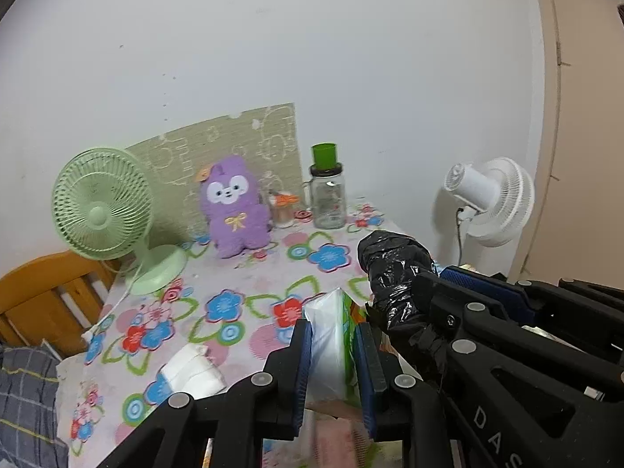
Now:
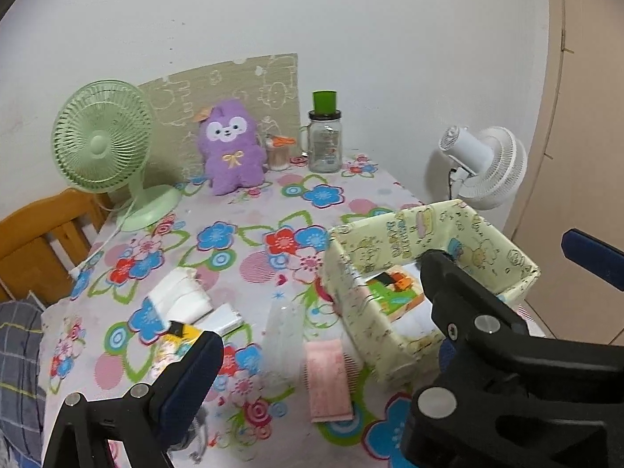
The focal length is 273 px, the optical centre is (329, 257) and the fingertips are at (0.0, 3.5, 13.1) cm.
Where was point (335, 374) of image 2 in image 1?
[345, 452]
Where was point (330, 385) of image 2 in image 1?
[340, 462]
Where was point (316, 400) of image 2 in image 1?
out of view
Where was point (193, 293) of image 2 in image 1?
[205, 372]
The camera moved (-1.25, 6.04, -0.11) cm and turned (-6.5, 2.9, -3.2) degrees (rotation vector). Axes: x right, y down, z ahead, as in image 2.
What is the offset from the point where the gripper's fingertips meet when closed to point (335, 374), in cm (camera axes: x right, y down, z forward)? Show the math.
Same point in image 1: (345, 452)
Lens distortion: too large to triangulate
Depth by eye ≈ 25.6 cm
Right of the camera ≈ 0.6 cm
Down from the camera ≈ 11.8 cm
From the fingertips = (right, down, depth) - fingertips = (0.6, 11.8, 25.6) - (0.0, 3.5, 13.1) = (0.6, 8.3, 12.5) cm
Would the fingertips close on that exact spot? no
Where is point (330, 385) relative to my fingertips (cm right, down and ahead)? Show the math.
Same point in image 1: (340, 462)
Lens distortion: too large to triangulate
Depth by eye ≈ 24.9 cm
Right of the camera ≈ 0.0 cm
Down from the camera ≈ 12.7 cm
From the fingertips = (right, down, depth) - fingertips = (0.0, 12.7, 24.9) - (0.0, 3.5, 13.1) = (0.0, 9.2, 11.8) cm
Would the fingertips close on that exact spot? no
